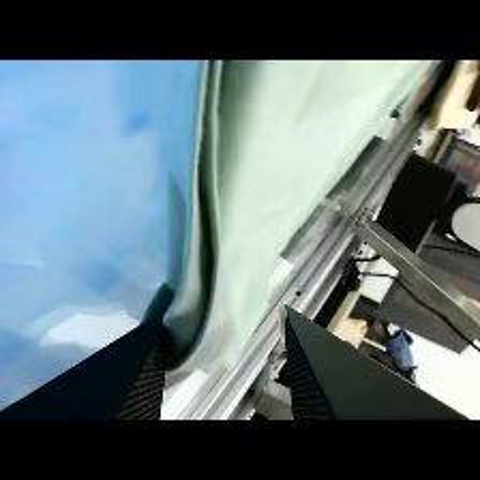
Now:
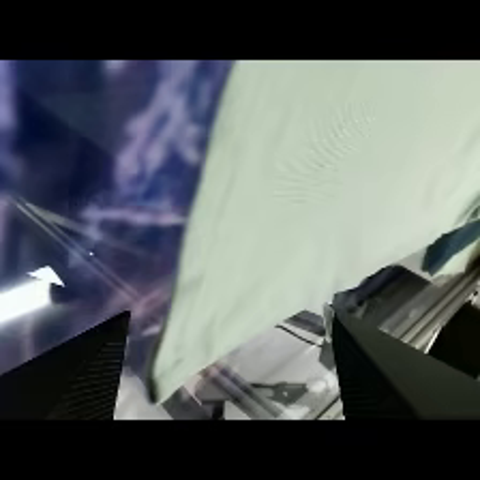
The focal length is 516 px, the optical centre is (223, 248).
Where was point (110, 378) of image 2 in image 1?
on the gripper
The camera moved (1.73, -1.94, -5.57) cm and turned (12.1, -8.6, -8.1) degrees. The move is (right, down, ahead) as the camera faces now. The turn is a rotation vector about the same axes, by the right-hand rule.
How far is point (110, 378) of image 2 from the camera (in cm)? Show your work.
In image 1: it moves with the camera, so can't triangulate
Estimated depth ≈ 11.1 cm
